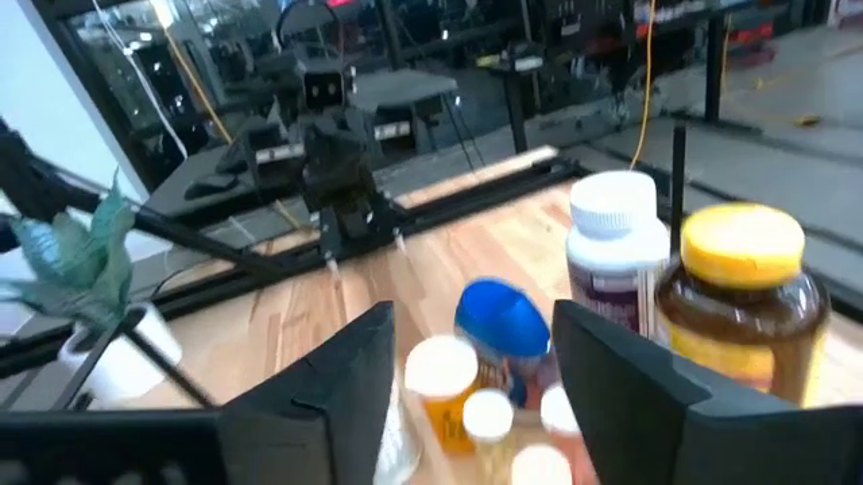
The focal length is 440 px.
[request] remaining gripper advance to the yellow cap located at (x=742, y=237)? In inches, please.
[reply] 3.2
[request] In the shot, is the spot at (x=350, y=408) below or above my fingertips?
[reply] below
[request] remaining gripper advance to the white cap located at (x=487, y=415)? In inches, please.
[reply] 3.4
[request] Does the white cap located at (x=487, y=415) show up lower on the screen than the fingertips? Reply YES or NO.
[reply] YES
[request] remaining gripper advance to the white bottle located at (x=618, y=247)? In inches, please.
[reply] 5.8
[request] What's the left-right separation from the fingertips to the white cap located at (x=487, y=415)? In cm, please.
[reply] right 1.4
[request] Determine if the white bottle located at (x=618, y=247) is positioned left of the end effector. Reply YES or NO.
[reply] NO
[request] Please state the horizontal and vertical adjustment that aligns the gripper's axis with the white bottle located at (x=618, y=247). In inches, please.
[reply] right 3.8, then down 1.5
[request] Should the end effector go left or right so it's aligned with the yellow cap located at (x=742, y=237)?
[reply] right
